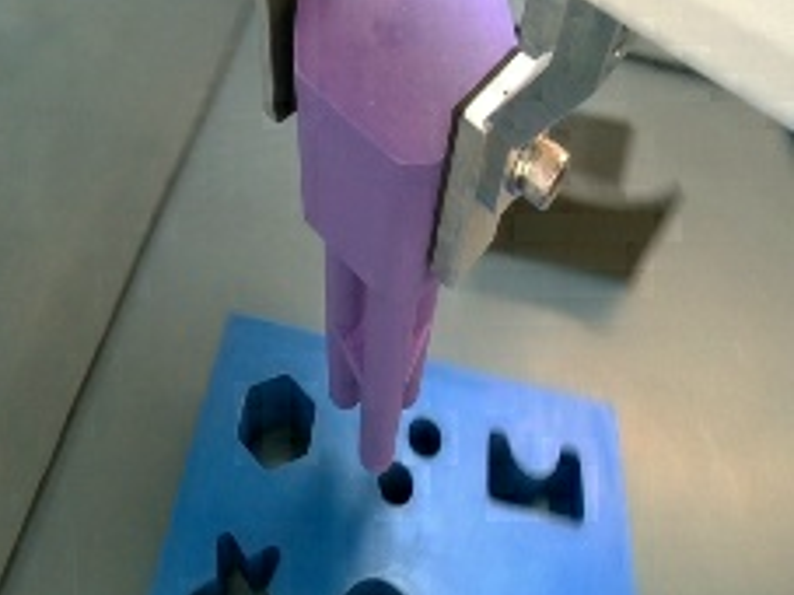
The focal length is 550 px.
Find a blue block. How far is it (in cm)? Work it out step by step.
Position in the image: (498, 554)
Edge pixels: (176, 518), (624, 518)
Size in pixels = 624 - 176 = 448 px
Real size: about 22.7 cm
Depth = focal length * real size / size in pixels = 550 * 22.7 / 448 = 27.9 cm
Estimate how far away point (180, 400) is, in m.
0.353
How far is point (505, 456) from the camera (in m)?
0.301
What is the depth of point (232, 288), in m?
0.397
